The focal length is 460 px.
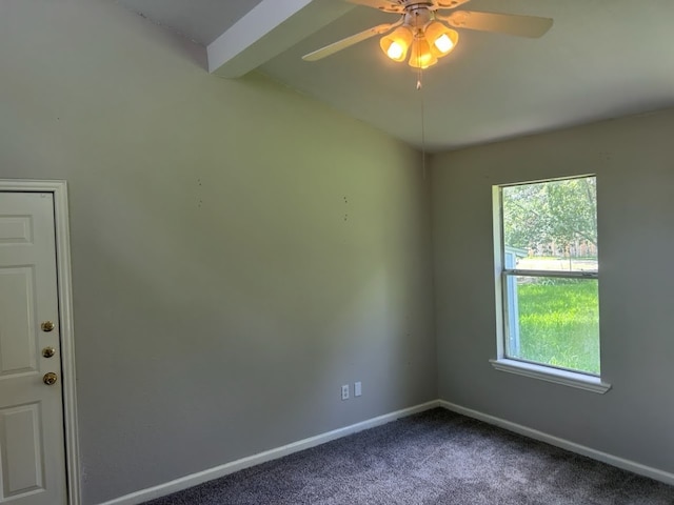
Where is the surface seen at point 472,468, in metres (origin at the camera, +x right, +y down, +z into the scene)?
(0.93, 1.49, 3.19)

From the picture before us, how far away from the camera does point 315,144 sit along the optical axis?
358cm

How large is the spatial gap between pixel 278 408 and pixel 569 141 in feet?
9.40

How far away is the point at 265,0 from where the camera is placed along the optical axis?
241 cm

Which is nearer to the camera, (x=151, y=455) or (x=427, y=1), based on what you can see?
(x=427, y=1)

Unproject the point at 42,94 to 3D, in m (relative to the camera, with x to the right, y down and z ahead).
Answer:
(-1.63, -0.88, 2.56)

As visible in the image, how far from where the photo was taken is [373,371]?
3926 mm

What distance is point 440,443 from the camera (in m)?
3.60

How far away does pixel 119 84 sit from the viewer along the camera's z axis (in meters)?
2.78

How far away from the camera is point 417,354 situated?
14.0 feet

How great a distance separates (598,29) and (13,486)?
383 cm

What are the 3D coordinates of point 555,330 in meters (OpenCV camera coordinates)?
(1.68, 0.60, 3.56)

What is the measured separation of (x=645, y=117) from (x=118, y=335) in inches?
140

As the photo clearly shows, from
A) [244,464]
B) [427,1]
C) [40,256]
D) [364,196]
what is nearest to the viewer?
[427,1]

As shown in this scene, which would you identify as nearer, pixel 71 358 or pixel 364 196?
pixel 71 358

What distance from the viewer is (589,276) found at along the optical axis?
10.9 feet

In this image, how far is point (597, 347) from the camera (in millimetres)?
3295

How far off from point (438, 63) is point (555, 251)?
1745 mm

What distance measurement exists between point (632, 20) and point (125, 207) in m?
2.82

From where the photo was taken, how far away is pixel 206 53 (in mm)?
3068

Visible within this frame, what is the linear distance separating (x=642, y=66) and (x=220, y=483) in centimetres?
350

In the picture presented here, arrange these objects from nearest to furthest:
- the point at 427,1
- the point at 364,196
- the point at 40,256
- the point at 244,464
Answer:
1. the point at 427,1
2. the point at 40,256
3. the point at 244,464
4. the point at 364,196

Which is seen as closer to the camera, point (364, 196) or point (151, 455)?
point (151, 455)
